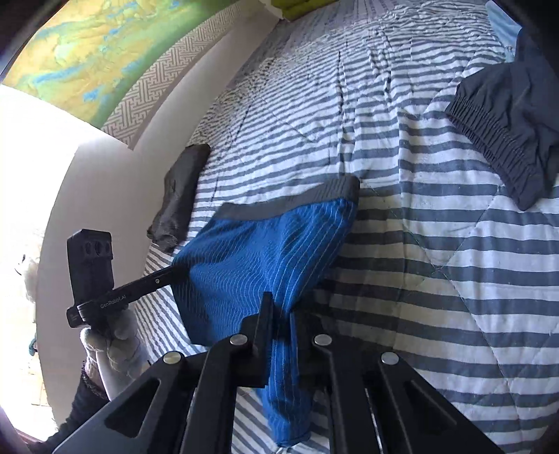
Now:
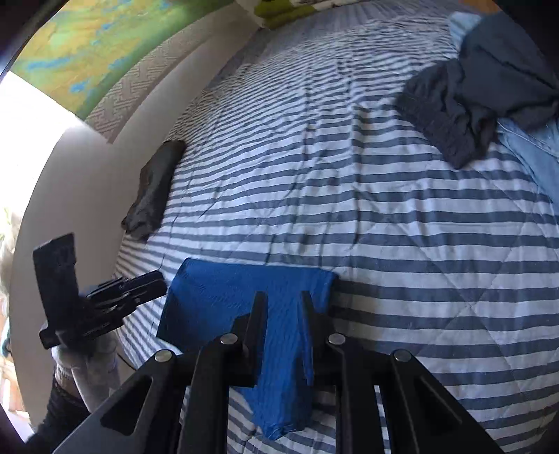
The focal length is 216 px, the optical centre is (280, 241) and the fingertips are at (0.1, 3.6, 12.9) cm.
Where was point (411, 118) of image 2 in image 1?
[468, 132]
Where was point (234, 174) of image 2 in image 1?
[261, 190]
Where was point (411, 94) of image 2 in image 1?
[468, 101]
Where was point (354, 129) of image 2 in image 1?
[402, 144]
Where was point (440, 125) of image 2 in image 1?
[506, 147]
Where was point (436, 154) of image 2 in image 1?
[500, 186]
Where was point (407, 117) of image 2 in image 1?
[464, 130]
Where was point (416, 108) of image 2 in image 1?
[475, 120]
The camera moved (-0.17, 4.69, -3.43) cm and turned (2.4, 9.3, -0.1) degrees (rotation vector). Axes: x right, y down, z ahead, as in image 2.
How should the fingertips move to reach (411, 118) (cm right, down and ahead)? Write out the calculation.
Same point in image 1: (468, 132)
Lens distortion: too large to triangulate
Depth by eye ≈ 17.1 cm
Right of the camera ≈ 14.0 cm
Down from the camera ≈ -13.2 cm
Offset = (right, down, depth) − fingertips = (14.0, -13.2, 17.1) − (0.1, 3.6, 12.9) = (13.9, -16.8, 4.2) cm
Would the fingertips close on that exact spot? no
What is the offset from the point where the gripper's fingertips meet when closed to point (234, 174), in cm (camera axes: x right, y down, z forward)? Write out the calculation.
Same point in image 1: (261, 190)
Lens distortion: too large to triangulate
Depth by eye ≈ 32.1 cm
Right of the camera ≈ -7.3 cm
Down from the camera ≈ -10.6 cm
Offset = (right, down, depth) − fingertips = (-7.3, -10.6, 32.1) − (0.1, 3.6, 12.9) = (-7.4, -14.2, 19.2) cm
Would the fingertips close on that exact spot? no
